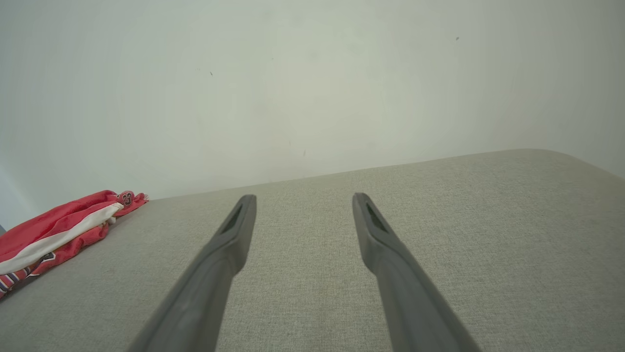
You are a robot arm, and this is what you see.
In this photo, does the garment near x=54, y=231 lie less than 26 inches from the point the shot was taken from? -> yes
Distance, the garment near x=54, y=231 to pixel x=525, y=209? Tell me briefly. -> The distance is about 27.6 inches.
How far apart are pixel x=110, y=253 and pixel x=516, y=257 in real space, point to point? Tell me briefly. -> Straight line: 21.2 inches.
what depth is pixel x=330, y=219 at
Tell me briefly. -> Close to 13.0 inches.
